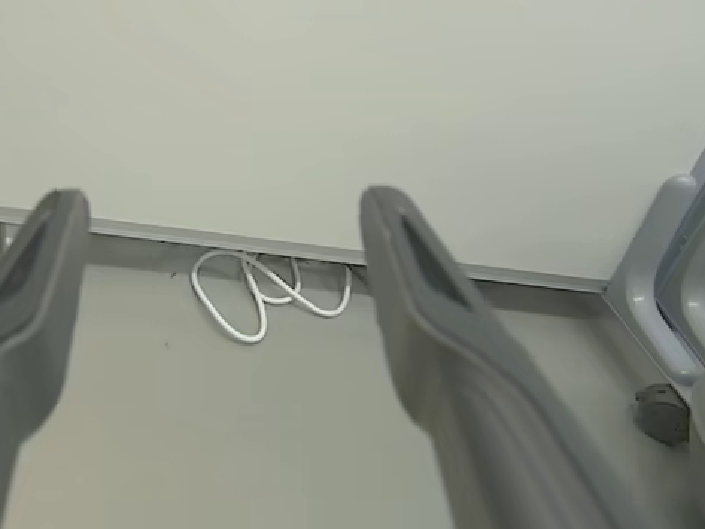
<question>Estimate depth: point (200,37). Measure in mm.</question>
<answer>It's about 672 millimetres away.</answer>
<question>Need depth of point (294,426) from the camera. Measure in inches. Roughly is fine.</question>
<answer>Maybe 29 inches.</answer>
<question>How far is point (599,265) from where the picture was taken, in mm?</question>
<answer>Point (599,265) sits about 952 millimetres away.</answer>
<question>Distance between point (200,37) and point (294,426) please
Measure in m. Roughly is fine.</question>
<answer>Somewhere around 0.39 metres.</answer>
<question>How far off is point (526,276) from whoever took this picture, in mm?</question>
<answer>942 millimetres or so.</answer>
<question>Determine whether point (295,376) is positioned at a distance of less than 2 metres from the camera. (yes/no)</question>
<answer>Yes</answer>
